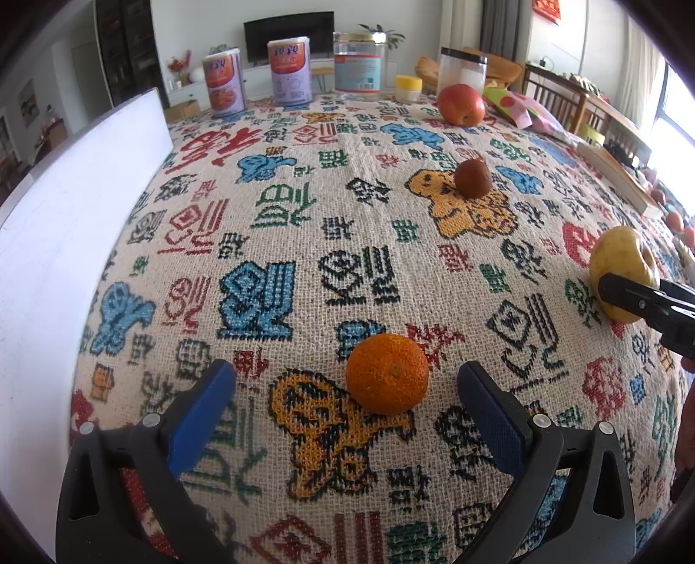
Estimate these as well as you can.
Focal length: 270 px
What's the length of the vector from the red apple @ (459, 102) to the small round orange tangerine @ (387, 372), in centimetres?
35.1
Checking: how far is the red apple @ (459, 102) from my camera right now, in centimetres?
26.6
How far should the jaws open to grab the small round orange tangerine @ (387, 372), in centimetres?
3.1
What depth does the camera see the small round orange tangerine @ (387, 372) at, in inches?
3.6
